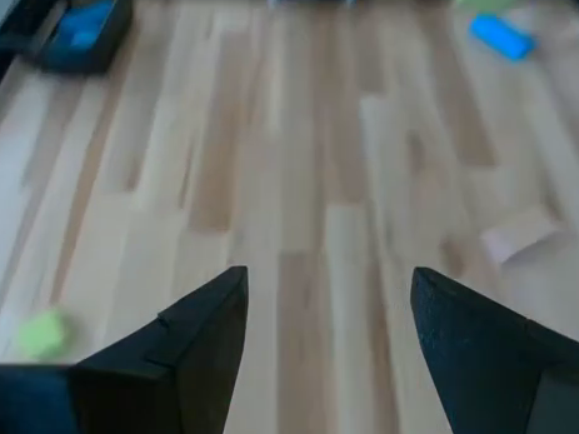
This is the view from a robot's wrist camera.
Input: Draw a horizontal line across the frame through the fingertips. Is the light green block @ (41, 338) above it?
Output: no
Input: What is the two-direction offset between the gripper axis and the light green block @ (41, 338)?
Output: 20.3 cm left / 13.2 cm down
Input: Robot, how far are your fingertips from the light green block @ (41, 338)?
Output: 28.7 cm
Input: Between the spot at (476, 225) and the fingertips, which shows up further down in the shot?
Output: the fingertips
